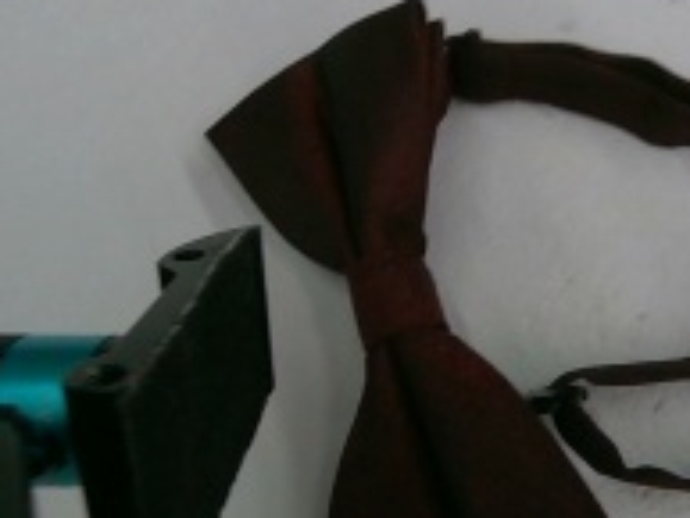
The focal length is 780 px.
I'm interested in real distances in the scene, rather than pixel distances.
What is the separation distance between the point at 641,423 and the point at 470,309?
0.143 feet

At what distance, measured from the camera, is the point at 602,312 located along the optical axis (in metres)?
0.166

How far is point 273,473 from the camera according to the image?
0.532 ft

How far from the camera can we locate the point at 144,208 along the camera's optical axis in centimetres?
18.0

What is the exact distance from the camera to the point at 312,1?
195 millimetres

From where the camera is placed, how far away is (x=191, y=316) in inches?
3.25

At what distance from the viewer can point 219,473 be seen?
90mm

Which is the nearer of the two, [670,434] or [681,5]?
[670,434]

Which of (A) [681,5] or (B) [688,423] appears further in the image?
(A) [681,5]

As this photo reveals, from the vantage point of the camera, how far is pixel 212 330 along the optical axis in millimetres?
88

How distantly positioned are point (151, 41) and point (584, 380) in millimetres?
129

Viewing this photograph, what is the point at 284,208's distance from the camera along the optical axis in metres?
0.169

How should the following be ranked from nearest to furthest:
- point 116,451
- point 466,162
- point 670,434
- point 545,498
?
point 116,451
point 545,498
point 670,434
point 466,162

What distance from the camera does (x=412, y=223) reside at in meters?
0.155

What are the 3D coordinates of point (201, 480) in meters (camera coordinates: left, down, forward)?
(0.015, 0.023, 0.084)

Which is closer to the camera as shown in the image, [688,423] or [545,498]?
[545,498]

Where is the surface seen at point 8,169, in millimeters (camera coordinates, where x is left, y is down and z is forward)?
(75, -20, 185)

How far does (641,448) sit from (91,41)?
15.8 centimetres

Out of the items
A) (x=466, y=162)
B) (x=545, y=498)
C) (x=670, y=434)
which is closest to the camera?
(x=545, y=498)

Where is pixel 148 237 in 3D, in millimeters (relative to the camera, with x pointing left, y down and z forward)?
(43, -5, 178)

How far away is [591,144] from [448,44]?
0.041 metres

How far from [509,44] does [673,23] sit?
0.049 meters

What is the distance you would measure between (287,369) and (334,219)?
34 millimetres
